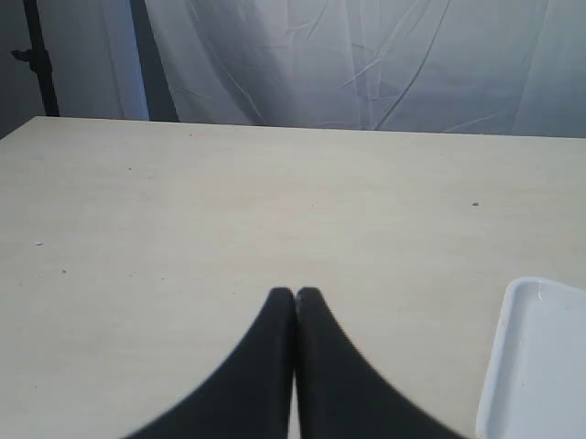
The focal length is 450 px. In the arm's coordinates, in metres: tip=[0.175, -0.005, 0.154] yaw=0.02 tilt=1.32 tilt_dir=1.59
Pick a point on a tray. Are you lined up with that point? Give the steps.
Tray: at (522, 367)
Where the gripper would land, going straight down: below the picture
Gap right in the picture ≈ 0.164 m
Gap up in the picture ≈ 0.113 m
Picture right, in the arm's axes = (cos(yaw), sin(yaw)) = (cos(0.02), sin(0.02)) = (1.000, 0.020)
Picture up, in the arm's axes = (-sin(yaw), cos(yaw)) = (-0.020, 1.000)
Move = gap right * picture right + gap up * picture up = 0.164 * (1.000, 0.020) + 0.113 * (-0.020, 1.000) = (0.162, 0.116) m
New position = tip + move = (0.175, -0.005) + (0.162, 0.116) = (0.337, 0.111) m
Distance to move = sqrt(0.162^2 + 0.116^2) = 0.199 m
Lined up (within 0.02 m)? 0.199 >= 0.02, so no
